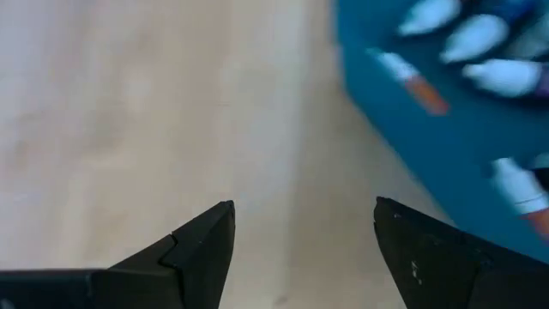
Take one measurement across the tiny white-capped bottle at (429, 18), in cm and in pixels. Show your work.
Real size ≈ 2.5 cm
Endpoints: (405, 18), (455, 18)
Apparent size = 455 - 405 = 50 px
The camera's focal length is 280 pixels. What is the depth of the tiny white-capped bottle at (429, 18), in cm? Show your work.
Distance from the camera = focal length × real size / apparent size = 280 × 2.5 / 50 = 14.0 cm
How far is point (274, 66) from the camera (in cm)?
16.4
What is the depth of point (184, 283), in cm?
6.1
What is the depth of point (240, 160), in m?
0.158
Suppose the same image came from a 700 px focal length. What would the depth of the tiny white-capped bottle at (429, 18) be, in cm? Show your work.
Distance from the camera = focal length × real size / apparent size = 700 × 2.5 / 50 = 35.0 cm
